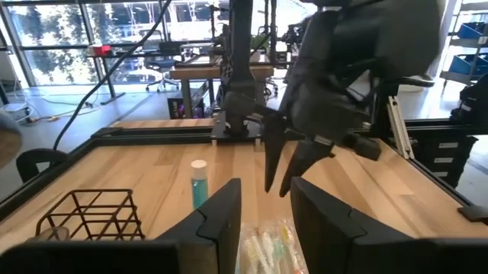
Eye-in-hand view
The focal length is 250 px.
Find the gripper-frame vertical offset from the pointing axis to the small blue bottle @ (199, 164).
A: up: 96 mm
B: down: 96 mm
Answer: B
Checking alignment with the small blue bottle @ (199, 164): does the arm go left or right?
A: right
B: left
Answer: B
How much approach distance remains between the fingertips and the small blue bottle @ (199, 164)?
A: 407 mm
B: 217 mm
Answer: B
